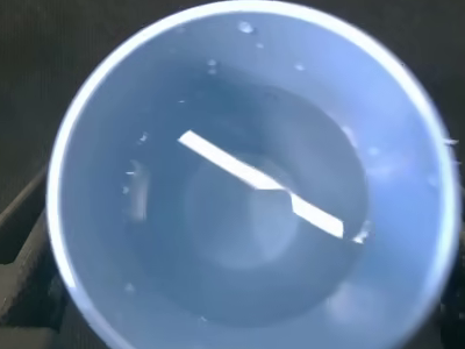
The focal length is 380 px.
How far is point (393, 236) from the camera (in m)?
0.091
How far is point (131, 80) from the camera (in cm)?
8.6
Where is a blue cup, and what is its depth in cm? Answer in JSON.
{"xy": [255, 194], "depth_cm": 12.7}
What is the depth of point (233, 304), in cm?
10.9
